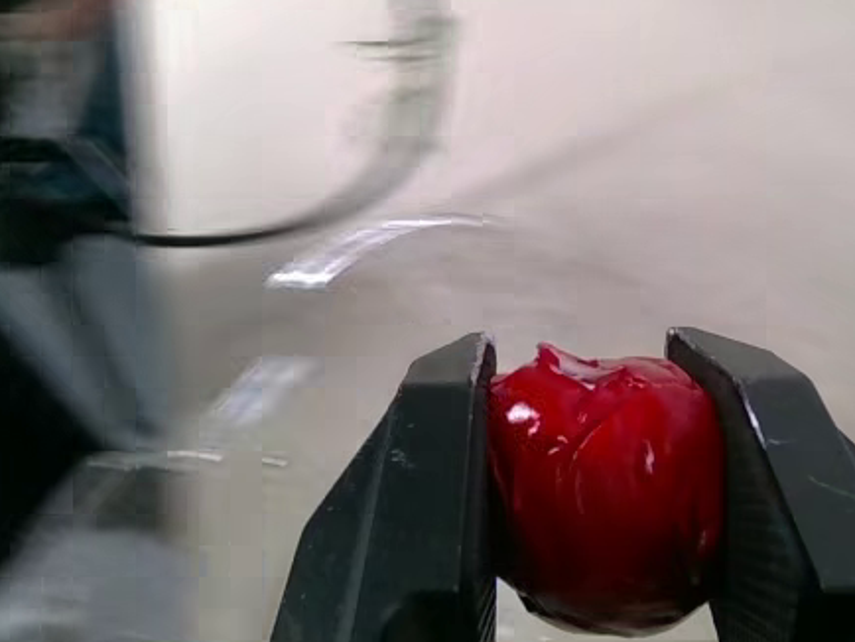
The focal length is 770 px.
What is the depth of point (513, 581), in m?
0.08
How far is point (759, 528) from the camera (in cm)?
6.5
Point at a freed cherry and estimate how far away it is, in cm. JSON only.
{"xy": [597, 489], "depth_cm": 7.0}
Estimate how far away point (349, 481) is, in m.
0.07
